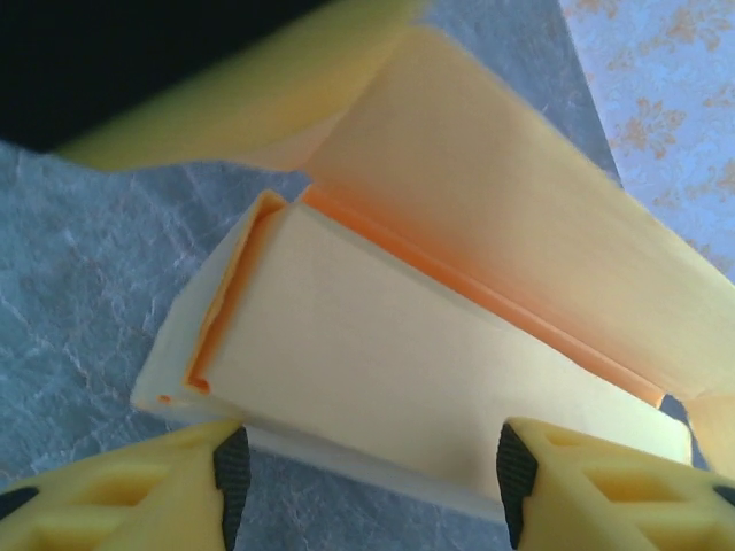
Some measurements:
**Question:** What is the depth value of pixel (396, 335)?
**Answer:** Close to 9.4 centimeters.

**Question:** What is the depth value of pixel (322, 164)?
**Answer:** Close to 8.5 centimeters.

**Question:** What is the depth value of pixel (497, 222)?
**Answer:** Close to 9.3 centimeters.

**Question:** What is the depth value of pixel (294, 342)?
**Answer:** Close to 8.5 centimeters.

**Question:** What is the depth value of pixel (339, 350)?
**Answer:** Close to 8.9 centimeters.

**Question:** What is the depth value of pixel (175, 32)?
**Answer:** Close to 3.3 centimeters.

